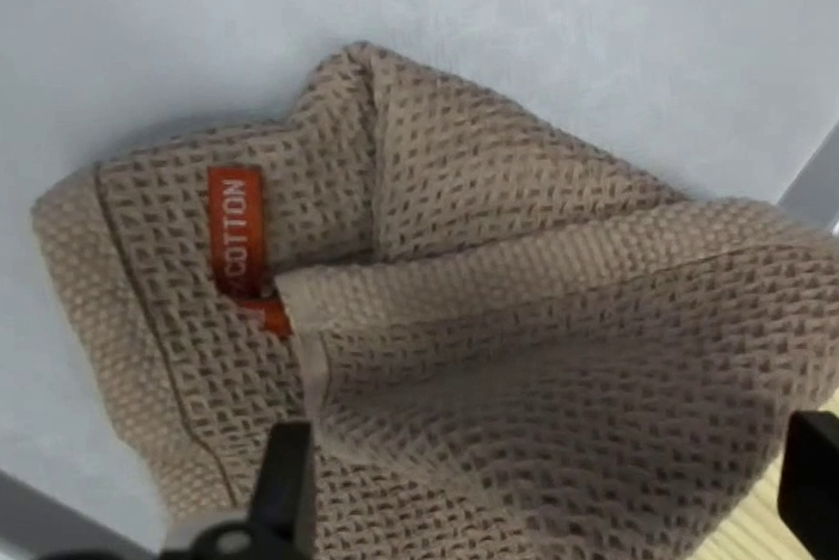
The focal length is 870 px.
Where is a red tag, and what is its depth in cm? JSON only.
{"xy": [236, 214], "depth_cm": 19.8}
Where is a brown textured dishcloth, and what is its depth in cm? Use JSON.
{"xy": [571, 330], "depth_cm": 19.6}
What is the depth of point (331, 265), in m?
0.216
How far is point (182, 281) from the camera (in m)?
0.206
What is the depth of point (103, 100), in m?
0.218
